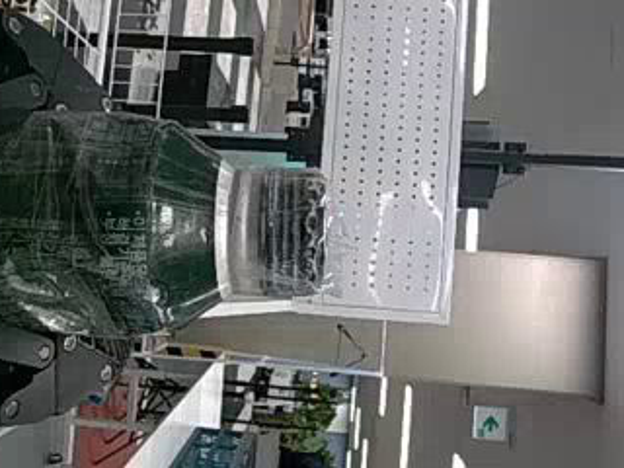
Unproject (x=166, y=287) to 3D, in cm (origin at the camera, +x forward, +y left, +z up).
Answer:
(10.1, 3.5, -1.3)

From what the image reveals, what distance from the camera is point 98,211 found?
0.096 m

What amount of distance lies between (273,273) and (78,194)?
0.166 feet

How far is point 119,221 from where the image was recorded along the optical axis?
95mm

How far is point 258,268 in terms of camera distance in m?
0.108

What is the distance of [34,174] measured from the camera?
0.327 ft

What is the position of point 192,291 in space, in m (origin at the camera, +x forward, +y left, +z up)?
(0.106, 0.031, -0.015)

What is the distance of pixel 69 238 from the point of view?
0.097 metres

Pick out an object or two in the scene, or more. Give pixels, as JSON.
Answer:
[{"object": "clear bottle", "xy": [190, 225]}]

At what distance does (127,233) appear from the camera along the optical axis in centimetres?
9.5

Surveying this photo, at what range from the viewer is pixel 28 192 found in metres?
0.099

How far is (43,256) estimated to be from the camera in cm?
9.8

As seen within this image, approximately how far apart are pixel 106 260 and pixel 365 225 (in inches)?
19.05
